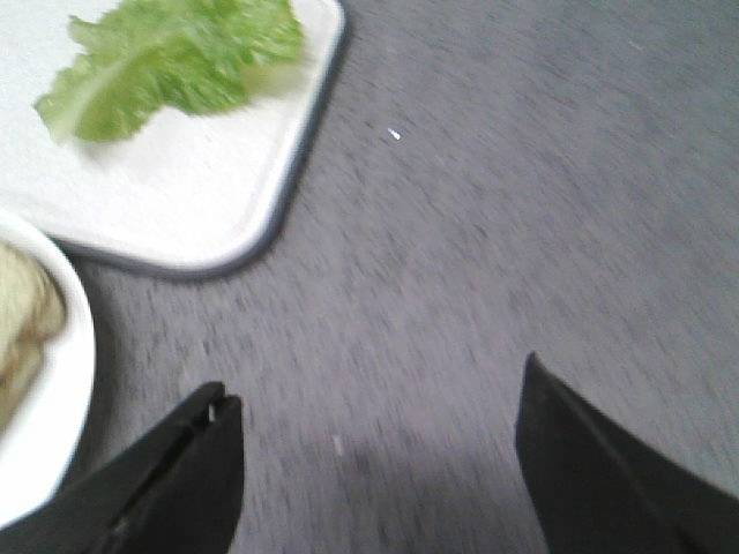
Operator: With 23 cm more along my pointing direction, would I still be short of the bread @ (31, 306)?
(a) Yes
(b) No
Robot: b
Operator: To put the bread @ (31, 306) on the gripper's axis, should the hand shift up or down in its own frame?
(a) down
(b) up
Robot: a
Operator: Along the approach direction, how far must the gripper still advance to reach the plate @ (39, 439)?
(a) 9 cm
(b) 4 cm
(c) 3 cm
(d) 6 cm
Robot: a
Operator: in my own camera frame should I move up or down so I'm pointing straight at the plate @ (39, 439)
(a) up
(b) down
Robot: b
